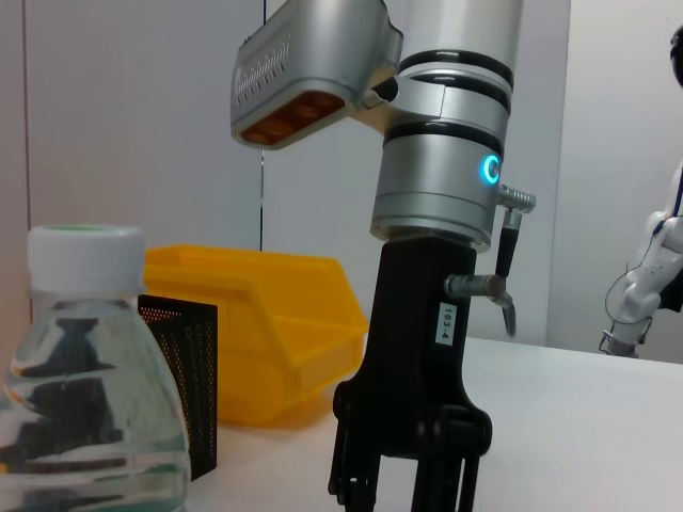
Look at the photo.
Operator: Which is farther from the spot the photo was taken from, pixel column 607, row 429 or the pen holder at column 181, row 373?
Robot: pixel column 607, row 429
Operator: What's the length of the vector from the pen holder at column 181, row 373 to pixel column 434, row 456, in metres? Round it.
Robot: 0.18 m
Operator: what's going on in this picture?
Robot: a silver robot arm with a black gripper points down over a white table, with a clear bottle with a white cap, a black mesh holder and a yellow bin to its left.
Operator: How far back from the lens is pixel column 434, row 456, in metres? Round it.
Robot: 0.27 m
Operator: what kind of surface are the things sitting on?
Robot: they're on a plain white tabletop.
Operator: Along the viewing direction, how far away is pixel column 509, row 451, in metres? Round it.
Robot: 0.48 m
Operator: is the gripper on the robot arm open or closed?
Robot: can't tell for sure, since the ends of its fingers are cut off at the bottom of the picture.
